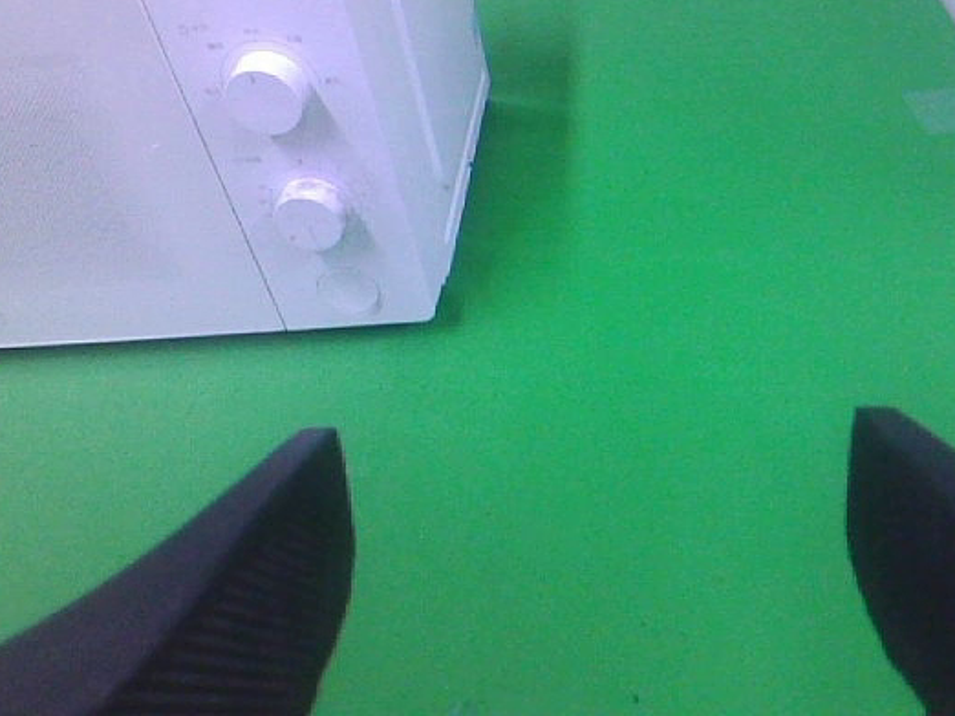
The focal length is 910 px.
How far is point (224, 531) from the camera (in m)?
0.089
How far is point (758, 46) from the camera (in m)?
0.772
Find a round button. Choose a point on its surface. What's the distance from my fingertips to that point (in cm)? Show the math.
Where the fingertips would meet: pixel (583, 481), depth: about 12.0 cm
Round button: pixel (310, 216), depth: about 47.6 cm
Forward = object depth - fingertip depth = 47.6 - 12.0 = 35.6 cm
Right of the fingertips: about -14.2 cm
Down from the fingertips: about -4.5 cm
Distance = sqrt(forward^2 + right^2 + down^2) = sqrt(35.6^2 + (-14.2)^2 + (-4.5)^2) = 38.6 cm
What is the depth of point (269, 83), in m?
0.426
